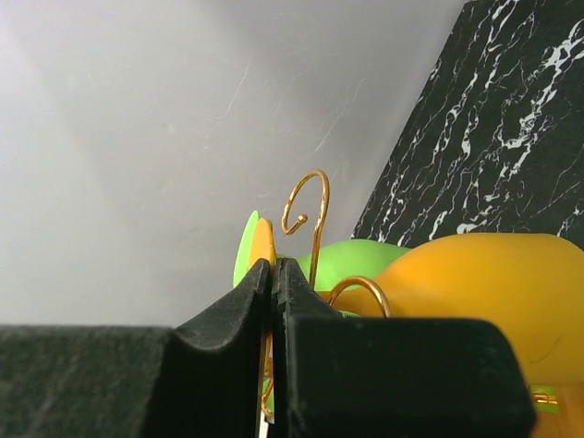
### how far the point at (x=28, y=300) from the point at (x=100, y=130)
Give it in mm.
378 mm.

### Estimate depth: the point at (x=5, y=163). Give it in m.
0.591 m.

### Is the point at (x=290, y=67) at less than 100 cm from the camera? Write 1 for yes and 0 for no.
1

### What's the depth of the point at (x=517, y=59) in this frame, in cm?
51.3 cm.

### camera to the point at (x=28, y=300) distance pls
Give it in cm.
70.5 cm.

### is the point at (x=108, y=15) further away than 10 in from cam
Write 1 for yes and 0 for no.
1

